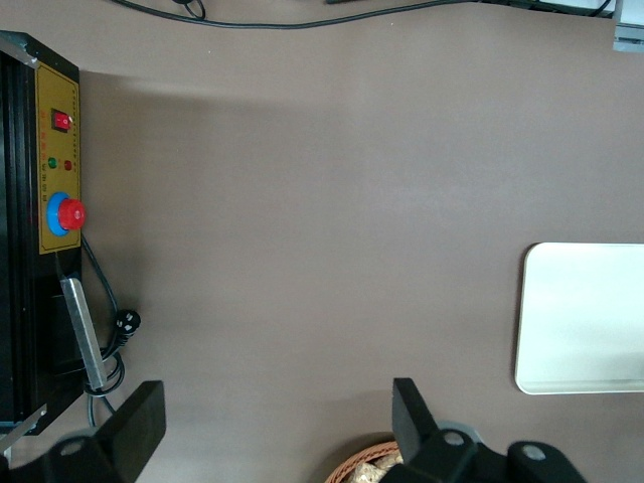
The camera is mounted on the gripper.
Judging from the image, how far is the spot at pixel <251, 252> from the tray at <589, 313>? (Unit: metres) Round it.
0.57 m
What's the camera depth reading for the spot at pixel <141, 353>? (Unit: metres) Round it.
0.59 m
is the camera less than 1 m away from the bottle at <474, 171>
bottle not visible
